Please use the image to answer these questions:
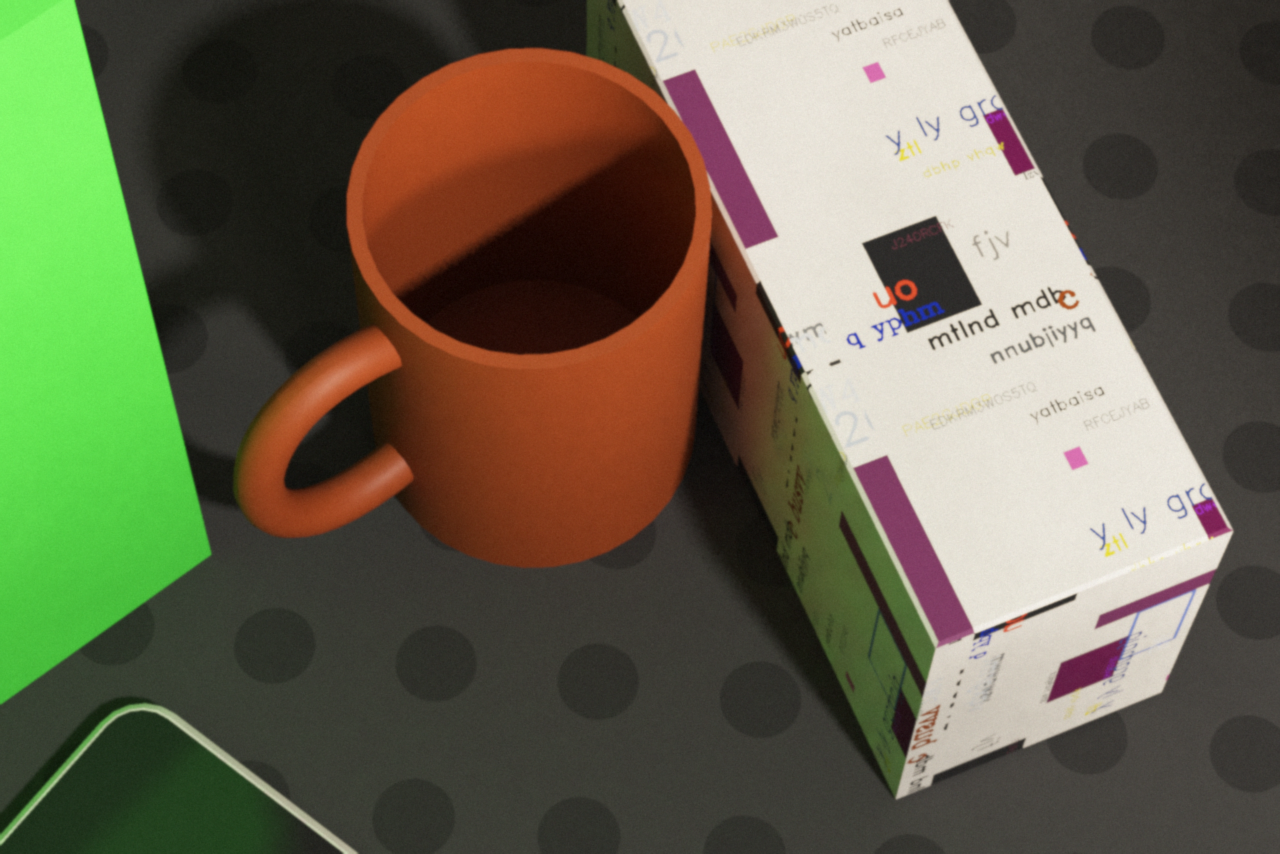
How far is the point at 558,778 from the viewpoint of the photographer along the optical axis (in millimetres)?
698

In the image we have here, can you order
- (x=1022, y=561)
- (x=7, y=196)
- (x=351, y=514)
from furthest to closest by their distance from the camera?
(x=351, y=514) > (x=1022, y=561) > (x=7, y=196)

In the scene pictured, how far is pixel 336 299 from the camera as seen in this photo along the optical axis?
74.4 cm

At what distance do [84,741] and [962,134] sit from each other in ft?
0.71

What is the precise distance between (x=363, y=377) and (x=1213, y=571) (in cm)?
16.6

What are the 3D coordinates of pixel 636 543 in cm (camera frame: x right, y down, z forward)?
(-0.1, 2.5, 72.1)

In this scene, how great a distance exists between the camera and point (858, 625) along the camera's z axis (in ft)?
2.21

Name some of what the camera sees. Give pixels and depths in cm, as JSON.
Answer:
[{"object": "box", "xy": [923, 378], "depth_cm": 64.2}]

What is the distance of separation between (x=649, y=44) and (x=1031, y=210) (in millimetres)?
82

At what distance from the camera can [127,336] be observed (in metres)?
0.62

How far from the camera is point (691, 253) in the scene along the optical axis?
0.64 meters

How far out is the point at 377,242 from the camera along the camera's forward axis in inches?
26.62

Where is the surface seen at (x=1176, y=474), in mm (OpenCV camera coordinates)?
(100, 9, 634)

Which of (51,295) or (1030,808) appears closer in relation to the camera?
(51,295)

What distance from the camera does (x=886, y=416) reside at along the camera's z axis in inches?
25.13

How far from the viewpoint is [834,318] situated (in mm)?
647

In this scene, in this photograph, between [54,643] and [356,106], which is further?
[356,106]

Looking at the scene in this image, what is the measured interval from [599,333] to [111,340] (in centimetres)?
15.1
